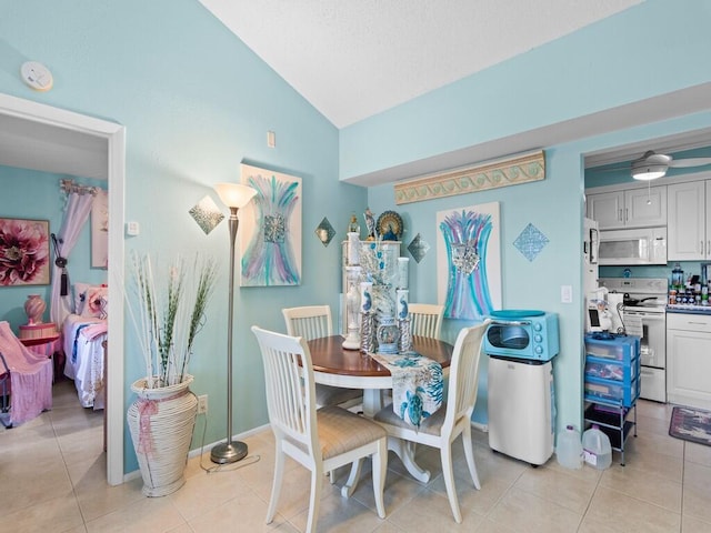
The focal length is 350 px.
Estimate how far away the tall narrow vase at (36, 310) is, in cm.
376.4
